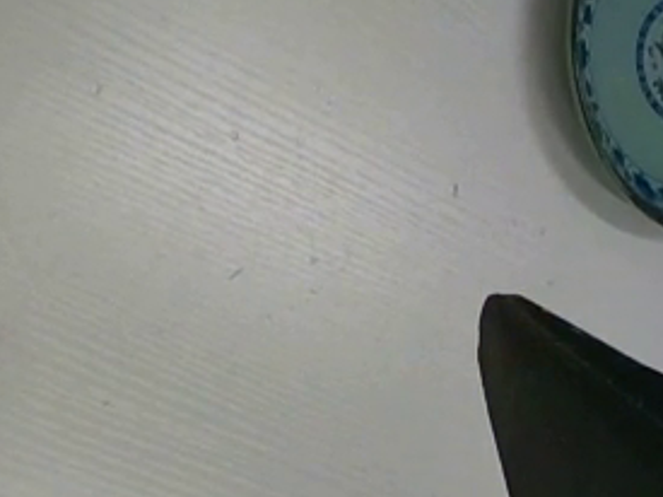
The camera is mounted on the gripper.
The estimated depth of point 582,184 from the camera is 378 mm.
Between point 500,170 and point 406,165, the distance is 42 mm.
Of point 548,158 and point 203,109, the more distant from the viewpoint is point 548,158.
